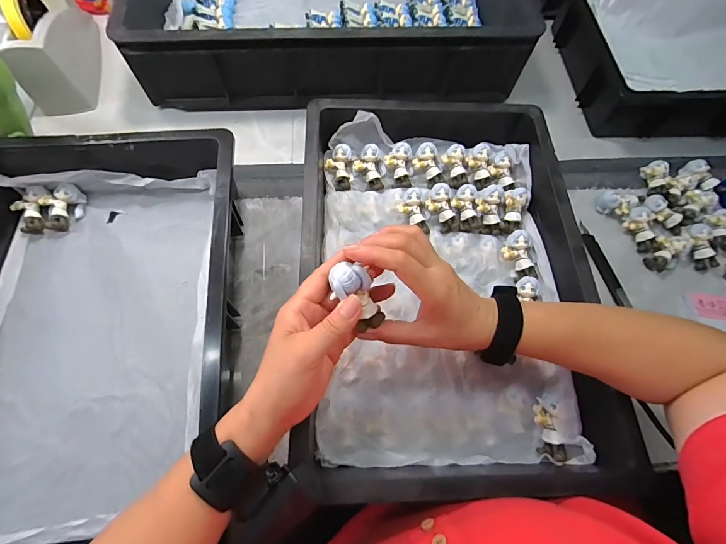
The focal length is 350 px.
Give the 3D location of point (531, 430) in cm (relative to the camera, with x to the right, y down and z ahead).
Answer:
(17.6, 16.6, 36.7)

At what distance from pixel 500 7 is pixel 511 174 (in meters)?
0.310

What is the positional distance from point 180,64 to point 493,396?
57.3 centimetres

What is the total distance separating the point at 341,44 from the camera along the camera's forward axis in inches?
19.10

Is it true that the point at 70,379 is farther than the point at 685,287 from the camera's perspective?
No

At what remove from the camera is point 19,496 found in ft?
1.142

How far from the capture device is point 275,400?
244mm

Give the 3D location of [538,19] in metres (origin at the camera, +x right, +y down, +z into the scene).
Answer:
(0.245, -0.353, 0.492)

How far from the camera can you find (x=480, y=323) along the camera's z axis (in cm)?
30.3

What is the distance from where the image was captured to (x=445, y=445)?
1.169ft

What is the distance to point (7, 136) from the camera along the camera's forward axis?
1.333ft

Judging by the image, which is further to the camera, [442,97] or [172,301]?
[442,97]

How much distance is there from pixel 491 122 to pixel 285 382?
44.9cm

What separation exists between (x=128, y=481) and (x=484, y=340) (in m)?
0.381

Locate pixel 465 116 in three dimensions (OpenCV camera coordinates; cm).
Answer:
(15.0, -22.7, 51.4)

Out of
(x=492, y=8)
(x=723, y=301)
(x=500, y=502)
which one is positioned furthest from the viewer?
(x=492, y=8)

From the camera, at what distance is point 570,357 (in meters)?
0.305

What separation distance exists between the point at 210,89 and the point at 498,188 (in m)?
0.429

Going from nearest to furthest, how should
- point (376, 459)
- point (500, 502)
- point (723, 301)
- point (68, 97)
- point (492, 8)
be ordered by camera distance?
point (500, 502) < point (376, 459) < point (723, 301) < point (68, 97) < point (492, 8)

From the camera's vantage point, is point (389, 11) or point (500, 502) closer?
point (500, 502)

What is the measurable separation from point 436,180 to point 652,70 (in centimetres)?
44.8

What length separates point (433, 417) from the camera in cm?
36.8

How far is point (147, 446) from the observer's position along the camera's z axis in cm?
36.6
